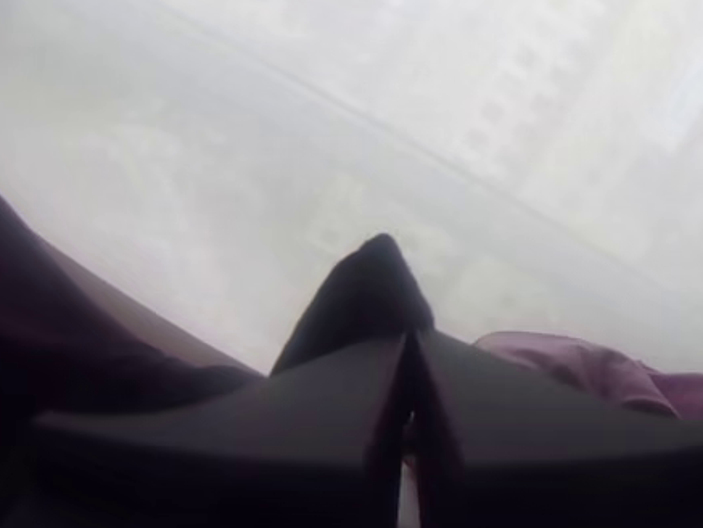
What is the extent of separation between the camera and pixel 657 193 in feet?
1.71

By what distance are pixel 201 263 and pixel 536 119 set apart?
40.7 centimetres

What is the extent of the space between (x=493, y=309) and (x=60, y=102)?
579 millimetres

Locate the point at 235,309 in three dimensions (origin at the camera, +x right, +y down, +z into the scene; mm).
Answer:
(-129, 52, 606)

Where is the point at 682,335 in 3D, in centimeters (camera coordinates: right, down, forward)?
(39.8, 9.8, 58.4)

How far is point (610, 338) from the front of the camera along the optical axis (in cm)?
60.4

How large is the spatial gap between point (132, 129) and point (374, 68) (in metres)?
0.29

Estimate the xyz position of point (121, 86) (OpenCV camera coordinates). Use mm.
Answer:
(-269, -195, 573)

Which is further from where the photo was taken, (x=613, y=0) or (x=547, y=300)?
(x=547, y=300)

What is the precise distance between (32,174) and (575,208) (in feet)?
2.19

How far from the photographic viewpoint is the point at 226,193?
608 millimetres

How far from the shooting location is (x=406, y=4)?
487 millimetres

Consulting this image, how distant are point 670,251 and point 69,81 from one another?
730mm

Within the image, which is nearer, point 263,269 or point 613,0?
point 613,0

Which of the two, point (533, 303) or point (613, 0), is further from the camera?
point (533, 303)

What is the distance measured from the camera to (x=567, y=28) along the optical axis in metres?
0.47

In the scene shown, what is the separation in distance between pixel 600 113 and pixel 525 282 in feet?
0.67

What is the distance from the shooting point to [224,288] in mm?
624

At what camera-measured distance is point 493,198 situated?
0.56m

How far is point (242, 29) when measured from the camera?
52.4cm

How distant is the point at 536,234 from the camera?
567 mm
